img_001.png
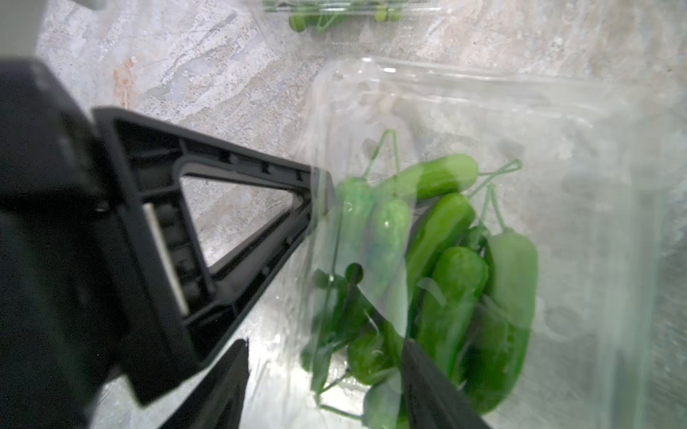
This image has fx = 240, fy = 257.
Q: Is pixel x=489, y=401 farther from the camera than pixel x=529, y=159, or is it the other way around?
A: Pixel x=529, y=159.
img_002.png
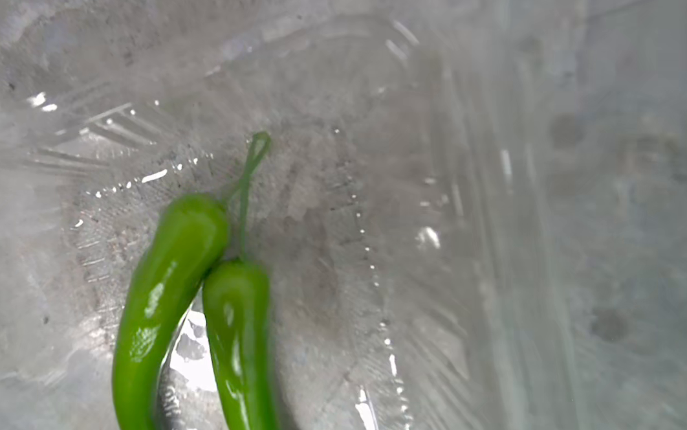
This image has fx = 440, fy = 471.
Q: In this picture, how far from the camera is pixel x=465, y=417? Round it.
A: 16 centimeters.
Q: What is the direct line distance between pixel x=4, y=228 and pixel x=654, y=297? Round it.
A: 22 centimeters.
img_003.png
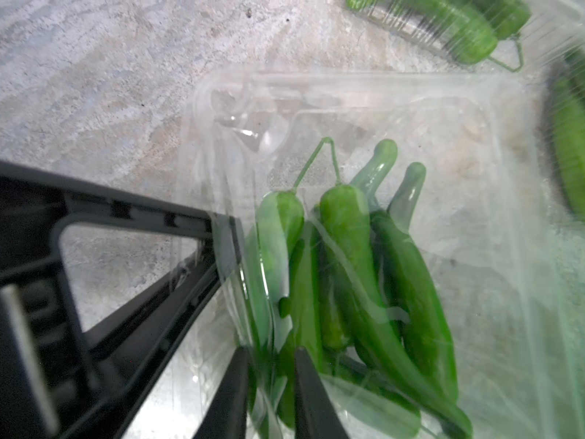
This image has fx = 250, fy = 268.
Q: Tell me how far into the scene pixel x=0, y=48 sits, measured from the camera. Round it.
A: 14 centimeters.
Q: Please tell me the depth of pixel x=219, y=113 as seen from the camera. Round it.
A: 15 centimeters.
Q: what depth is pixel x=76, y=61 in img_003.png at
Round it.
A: 14 centimeters.
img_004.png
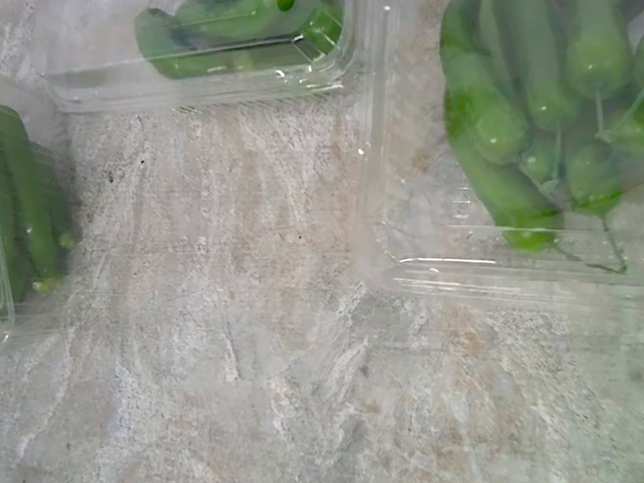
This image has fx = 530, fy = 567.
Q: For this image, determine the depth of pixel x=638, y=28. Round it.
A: 17 centimeters.
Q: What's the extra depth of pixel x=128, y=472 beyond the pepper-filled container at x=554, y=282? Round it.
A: 12 centimeters.
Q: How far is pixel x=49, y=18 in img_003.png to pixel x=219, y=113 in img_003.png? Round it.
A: 12 centimeters.
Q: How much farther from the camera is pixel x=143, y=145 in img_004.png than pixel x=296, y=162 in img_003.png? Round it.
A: 20 centimeters.
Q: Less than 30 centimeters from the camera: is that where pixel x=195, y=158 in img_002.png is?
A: Yes.
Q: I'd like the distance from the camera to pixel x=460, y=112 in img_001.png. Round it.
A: 16 centimeters.
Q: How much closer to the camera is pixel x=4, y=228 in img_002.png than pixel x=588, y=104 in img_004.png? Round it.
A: 4 centimeters.
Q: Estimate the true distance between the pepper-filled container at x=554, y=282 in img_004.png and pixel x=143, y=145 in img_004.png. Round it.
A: 26 centimeters.
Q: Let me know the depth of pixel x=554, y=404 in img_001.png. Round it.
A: 14 centimeters.
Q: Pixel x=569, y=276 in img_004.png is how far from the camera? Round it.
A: 21 centimeters.
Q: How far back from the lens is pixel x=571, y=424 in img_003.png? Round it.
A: 16 centimeters.
